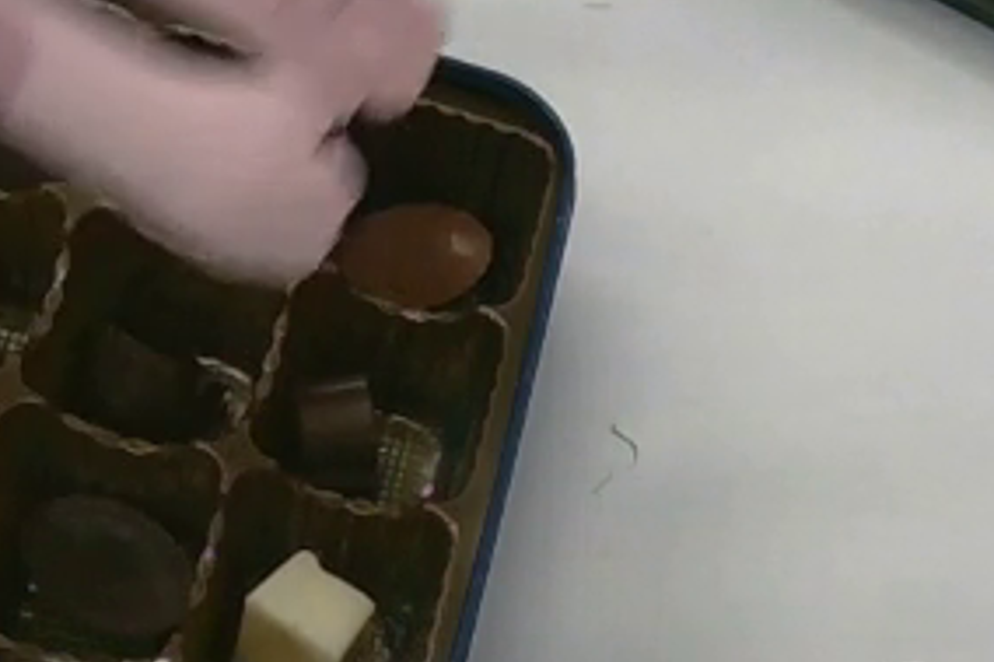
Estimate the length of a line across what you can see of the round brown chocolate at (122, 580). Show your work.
Actual size ~ 3.5 cm
Edge pixels: (22, 536), (182, 607)
Apparent size = sqrt((182 - 22)**2 + (607 - 536)**2) = 175 px
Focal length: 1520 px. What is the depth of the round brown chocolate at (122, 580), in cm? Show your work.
Depth = focal length * actual size / apparent size = 1520 * 3.5 / 175 = 30.4 cm
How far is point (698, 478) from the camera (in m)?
0.349
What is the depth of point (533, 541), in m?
0.334
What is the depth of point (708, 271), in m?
0.369
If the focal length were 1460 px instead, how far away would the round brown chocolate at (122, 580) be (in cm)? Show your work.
Depth = focal length * actual size / apparent size = 1460 * 3.5 / 175 = 29.2 cm
